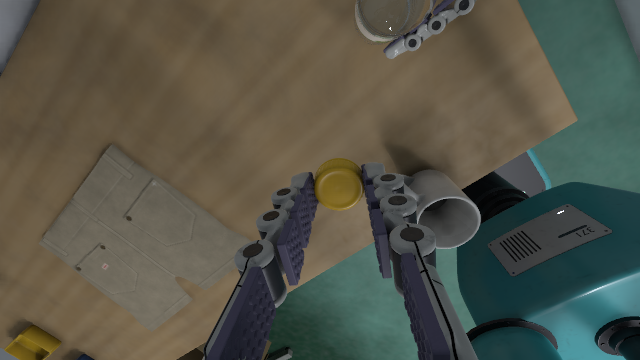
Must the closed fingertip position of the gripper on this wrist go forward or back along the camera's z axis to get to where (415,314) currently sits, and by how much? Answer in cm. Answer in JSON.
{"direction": "back", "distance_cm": 8.3}

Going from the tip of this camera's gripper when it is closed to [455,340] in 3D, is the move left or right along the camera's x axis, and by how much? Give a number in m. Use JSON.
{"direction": "right", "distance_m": 0.019}

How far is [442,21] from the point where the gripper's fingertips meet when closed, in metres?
0.20

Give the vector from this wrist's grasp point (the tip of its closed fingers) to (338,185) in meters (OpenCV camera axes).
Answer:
(0.001, -0.007, 0.007)

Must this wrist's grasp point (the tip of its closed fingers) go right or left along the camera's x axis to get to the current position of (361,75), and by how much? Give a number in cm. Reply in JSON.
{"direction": "right", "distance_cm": 4.6}

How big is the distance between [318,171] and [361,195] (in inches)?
1.18

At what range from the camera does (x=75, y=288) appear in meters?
0.59

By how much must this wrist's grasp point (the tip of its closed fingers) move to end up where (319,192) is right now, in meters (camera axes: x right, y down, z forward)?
(-0.011, -0.003, 0.010)

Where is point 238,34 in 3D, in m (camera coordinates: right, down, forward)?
(-0.110, -0.196, 0.352)

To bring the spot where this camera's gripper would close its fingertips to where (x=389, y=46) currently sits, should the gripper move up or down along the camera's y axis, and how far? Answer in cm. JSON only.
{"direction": "up", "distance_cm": 14.4}

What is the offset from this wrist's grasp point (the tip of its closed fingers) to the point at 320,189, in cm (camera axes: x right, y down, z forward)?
(-1.0, -0.5, 0.9)

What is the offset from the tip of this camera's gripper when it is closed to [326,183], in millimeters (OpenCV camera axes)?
(-7, -8, 7)

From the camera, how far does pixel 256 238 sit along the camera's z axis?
48.7 centimetres

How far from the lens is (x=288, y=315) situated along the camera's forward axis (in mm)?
1718

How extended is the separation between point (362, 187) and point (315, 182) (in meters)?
0.03

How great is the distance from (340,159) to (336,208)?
30mm

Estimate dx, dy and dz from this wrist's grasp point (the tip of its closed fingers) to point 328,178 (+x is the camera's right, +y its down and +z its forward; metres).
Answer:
(-0.005, -0.011, 0.006)

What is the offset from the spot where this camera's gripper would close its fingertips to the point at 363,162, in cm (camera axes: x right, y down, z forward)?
(5.8, -3.8, 26.0)

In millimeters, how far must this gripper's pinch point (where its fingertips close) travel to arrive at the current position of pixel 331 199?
12

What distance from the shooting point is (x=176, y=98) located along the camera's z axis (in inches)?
15.53
